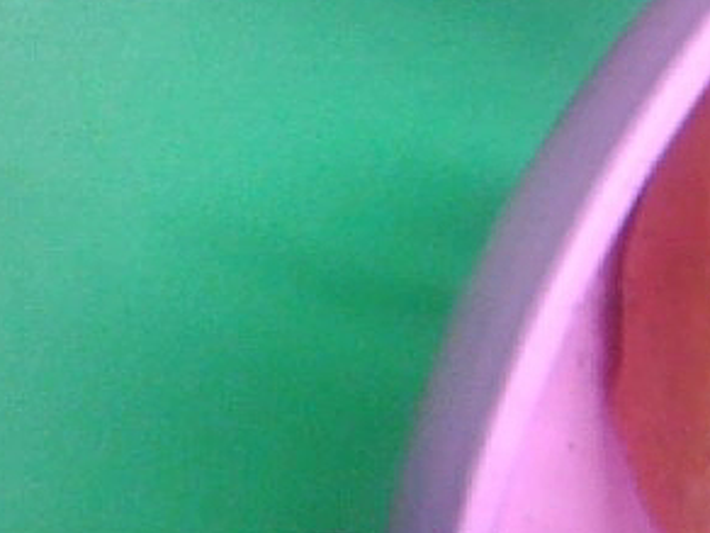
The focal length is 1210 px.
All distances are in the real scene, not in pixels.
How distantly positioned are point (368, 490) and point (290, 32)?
9.6 cm

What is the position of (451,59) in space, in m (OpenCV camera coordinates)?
(0.021, -0.046, 0.271)

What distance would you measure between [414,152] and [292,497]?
0.08 metres

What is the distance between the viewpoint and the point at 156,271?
0.23 metres

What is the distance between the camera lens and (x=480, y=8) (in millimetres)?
277

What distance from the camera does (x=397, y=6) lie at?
26.5 cm

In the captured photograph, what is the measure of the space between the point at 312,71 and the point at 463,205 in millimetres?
46

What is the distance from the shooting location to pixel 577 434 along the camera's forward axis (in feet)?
0.42

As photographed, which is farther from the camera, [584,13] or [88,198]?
[584,13]

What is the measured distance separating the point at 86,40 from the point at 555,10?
118 millimetres

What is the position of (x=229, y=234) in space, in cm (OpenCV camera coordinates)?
(-2.4, -0.6, 23.8)

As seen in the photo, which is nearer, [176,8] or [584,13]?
[176,8]

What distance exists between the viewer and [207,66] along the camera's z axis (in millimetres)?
238

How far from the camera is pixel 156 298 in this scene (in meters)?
0.23

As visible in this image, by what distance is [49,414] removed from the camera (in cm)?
21.9

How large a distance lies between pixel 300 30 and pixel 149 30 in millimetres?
34

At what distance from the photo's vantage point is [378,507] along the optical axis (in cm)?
25.8

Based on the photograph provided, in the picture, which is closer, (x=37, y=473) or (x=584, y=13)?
(x=37, y=473)

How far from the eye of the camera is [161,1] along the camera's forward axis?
0.23 meters

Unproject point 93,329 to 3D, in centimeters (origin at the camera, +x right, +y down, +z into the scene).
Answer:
(-4.7, 1.2, 22.3)
